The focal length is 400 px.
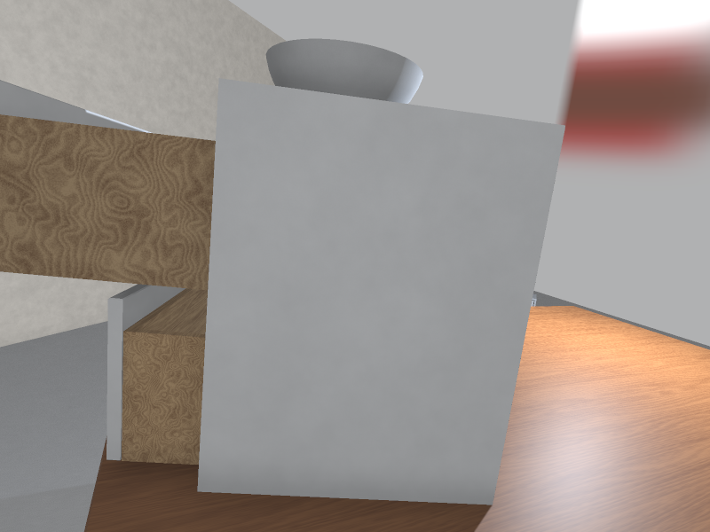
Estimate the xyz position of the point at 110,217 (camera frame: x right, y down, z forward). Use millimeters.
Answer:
(-200, -40, 331)

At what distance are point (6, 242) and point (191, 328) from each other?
225 millimetres

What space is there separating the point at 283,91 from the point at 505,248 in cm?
21.8

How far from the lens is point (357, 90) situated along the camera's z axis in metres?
0.367

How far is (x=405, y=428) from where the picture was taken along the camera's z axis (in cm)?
36.3

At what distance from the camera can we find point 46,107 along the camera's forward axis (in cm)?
38.3

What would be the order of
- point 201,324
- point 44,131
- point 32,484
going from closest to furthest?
point 44,131
point 201,324
point 32,484

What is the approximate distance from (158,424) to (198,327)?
195mm

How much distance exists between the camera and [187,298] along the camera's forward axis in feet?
1.607

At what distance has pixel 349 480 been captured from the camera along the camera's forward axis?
1.207 ft

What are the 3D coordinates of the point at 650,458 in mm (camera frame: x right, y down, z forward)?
(358, 234, 491)

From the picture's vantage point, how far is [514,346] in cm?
35.6

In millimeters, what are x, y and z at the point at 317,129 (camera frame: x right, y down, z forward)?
(-29, -105, 312)

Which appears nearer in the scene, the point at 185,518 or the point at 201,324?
the point at 185,518

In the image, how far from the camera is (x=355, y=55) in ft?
1.138

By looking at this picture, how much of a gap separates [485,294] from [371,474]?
0.633 ft

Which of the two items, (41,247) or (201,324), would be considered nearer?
(41,247)

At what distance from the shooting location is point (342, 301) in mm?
338

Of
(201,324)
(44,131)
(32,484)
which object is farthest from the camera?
(32,484)

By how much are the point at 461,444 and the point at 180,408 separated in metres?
0.257

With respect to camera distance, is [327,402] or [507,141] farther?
[327,402]

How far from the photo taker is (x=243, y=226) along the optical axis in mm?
321

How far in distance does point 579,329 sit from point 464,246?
881 millimetres
